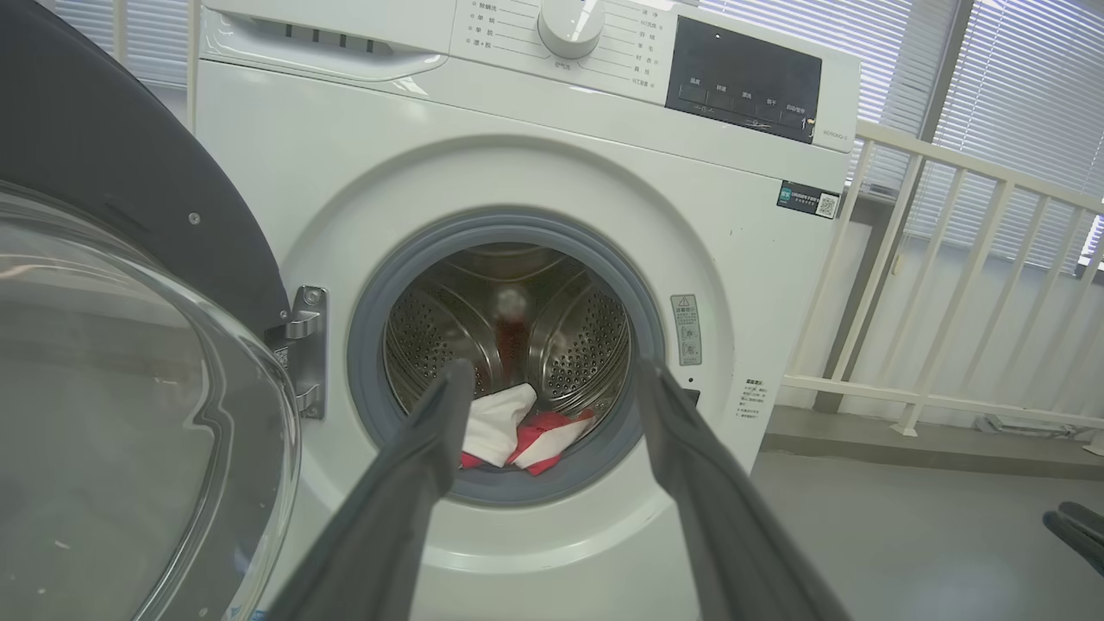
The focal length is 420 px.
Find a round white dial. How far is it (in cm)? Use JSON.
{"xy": [569, 27], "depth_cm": 33.9}
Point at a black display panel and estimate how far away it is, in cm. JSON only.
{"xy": [746, 78], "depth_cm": 38.0}
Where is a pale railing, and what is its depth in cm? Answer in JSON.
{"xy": [968, 279], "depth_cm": 140.2}
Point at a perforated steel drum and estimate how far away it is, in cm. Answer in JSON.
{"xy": [569, 337], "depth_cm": 80.4}
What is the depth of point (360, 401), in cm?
43.6
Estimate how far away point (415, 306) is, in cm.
78.5
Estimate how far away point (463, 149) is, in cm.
38.0
